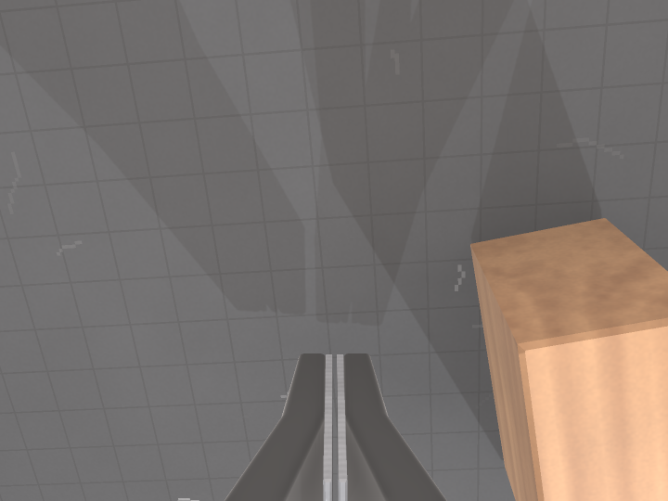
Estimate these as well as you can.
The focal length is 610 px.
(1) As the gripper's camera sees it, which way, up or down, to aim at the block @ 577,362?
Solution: Up.
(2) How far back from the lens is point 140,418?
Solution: 144 millimetres.
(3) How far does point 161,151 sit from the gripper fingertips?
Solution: 60 millimetres.
